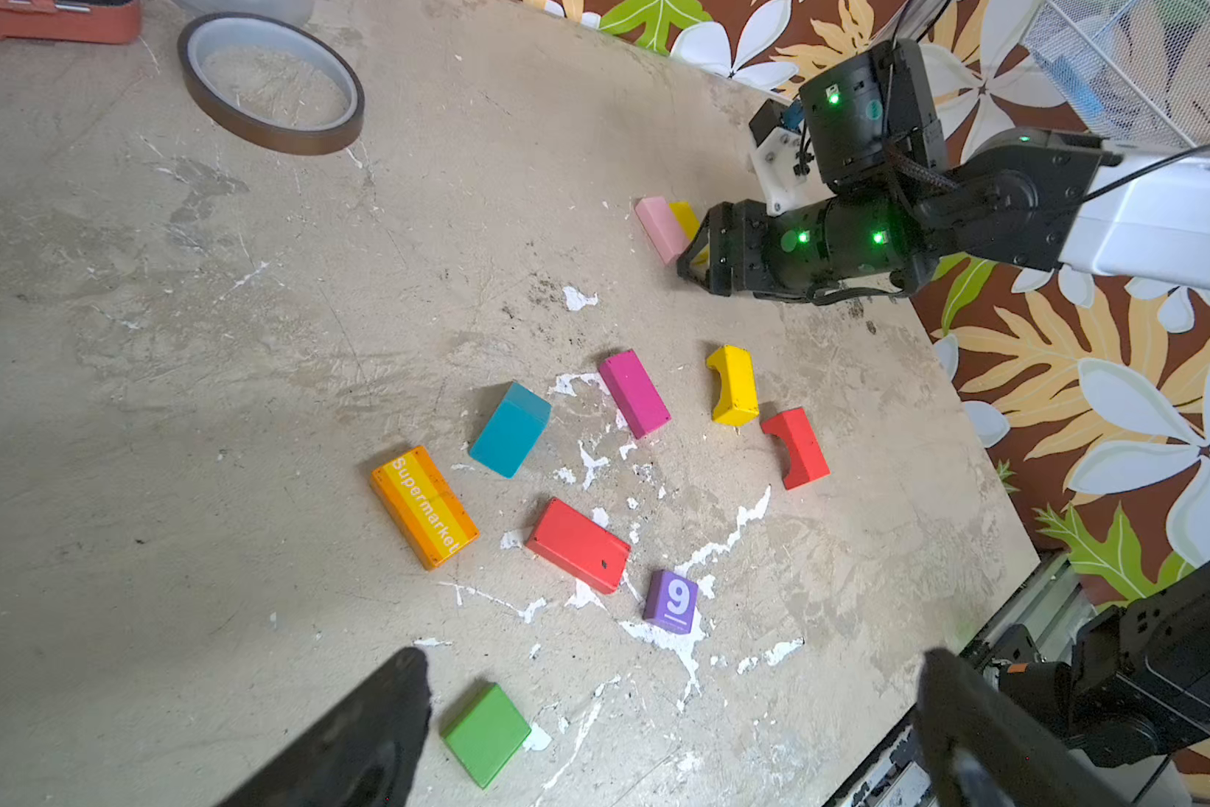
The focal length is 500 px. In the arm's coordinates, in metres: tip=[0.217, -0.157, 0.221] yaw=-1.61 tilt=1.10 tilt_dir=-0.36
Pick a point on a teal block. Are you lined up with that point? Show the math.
Teal block: at (516, 424)
Going straight down, the gripper lands at: (445, 708)
Offset right in the picture ≈ 0.006 m
Offset up in the picture ≈ 0.138 m
Picture right, in the arm's axes = (cos(yaw), sin(yaw)) = (cos(-1.61), sin(-1.61)) = (-0.039, -0.999)
Picture up, in the arm's axes = (-sin(yaw), cos(yaw)) = (0.999, -0.039)
Move = offset right × picture right + offset up × picture up = 0.006 × (-0.039, -0.999) + 0.138 × (0.999, -0.039) = (0.138, -0.011) m
Goal = tip + move = (0.217, -0.157) + (0.138, -0.011) = (0.355, -0.168) m
Length of the move = √(0.138² + (-0.011)²) = 0.138 m
Lined up (within 0.02 m)? 0.138 ≥ 0.02, so no
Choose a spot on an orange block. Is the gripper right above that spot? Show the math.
Orange block: at (428, 512)
Going straight down, the gripper lands at: (445, 708)
Offset right in the picture ≈ -0.030 m
Offset up in the picture ≈ 0.084 m
Picture right, in the arm's axes = (cos(yaw), sin(yaw)) = (cos(-1.61), sin(-1.61)) = (-0.039, -0.999)
Picture up, in the arm's axes = (-sin(yaw), cos(yaw)) = (0.999, -0.039)
Move = offset right × picture right + offset up × picture up = -0.030 × (-0.039, -0.999) + 0.084 × (0.999, -0.039) = (0.085, 0.027) m
Goal = tip + move = (0.217, -0.157) + (0.085, 0.027) = (0.302, -0.130) m
Length of the move = √(0.085² + 0.027²) = 0.089 m
Lined up (within 0.02 m)? 0.089 ≥ 0.02, so no
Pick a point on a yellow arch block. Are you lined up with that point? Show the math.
Yellow arch block: at (738, 408)
Going straight down, the gripper lands at: (445, 708)
Offset right in the picture ≈ 0.175 m
Offset up in the picture ≈ 0.196 m
Picture right, in the arm's axes = (cos(yaw), sin(yaw)) = (cos(-1.61), sin(-1.61)) = (-0.039, -0.999)
Picture up, in the arm's axes = (-sin(yaw), cos(yaw)) = (0.999, -0.039)
Move = offset right × picture right + offset up × picture up = 0.175 × (-0.039, -0.999) + 0.196 × (0.999, -0.039) = (0.189, -0.182) m
Goal = tip + move = (0.217, -0.157) + (0.189, -0.182) = (0.406, -0.339) m
Length of the move = √(0.189² + (-0.182)²) = 0.262 m
Lined up (within 0.02 m)? 0.262 ≥ 0.02, so no
